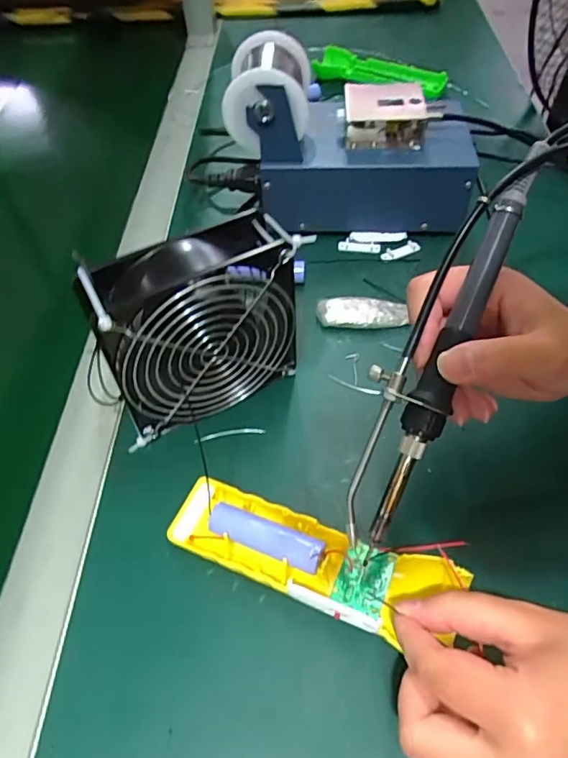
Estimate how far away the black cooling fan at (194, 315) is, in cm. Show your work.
Opposite edges: (88, 318), (313, 238)
True size across the line of sight: about 15.3 cm
Size in the image = sqrt((313 - 88)^2 + (318 - 238)^2) = 239 px
Focal length: about 530 px
Depth = focal length * true size / size in the image = 530 * 15.3 / 239 = 33.9 cm
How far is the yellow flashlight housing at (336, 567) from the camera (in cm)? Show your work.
Opposite edges: (201, 477), (447, 591)
True size across the line of sight: about 15.0 cm
Size in the image = sqrt((447 - 201)^2 + (591 - 477)^2) = 271 px
Depth = focal length * true size / size in the image = 530 * 15.0 / 271 = 29.3 cm
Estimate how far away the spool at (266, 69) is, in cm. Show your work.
Opposite edges: (259, 32), (259, 158)
True size across the line of sight: about 10.4 cm
Size in the image = 158 - 32 = 126 px
Depth = focal length * true size / size in the image = 530 * 10.4 / 126 = 43.7 cm
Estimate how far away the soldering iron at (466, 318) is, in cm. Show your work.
Opposite edges: (534, 142), (377, 549)
True size across the line of sight: about 20.7 cm
Size in the image = sqrt((534 - 377)^2 + (549 - 142)^2) = 436 px
Depth = focal length * true size / size in the image = 530 * 20.7 / 436 = 25.2 cm
